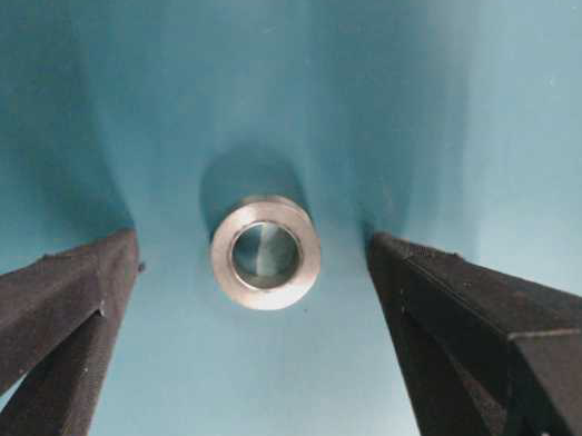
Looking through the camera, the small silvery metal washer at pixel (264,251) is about 164 mm away.
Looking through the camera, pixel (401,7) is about 154 mm away.
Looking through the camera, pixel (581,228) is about 166 mm away.
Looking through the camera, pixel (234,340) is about 167 mm away.
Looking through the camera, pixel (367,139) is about 159 mm away.
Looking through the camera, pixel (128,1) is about 151 mm away.
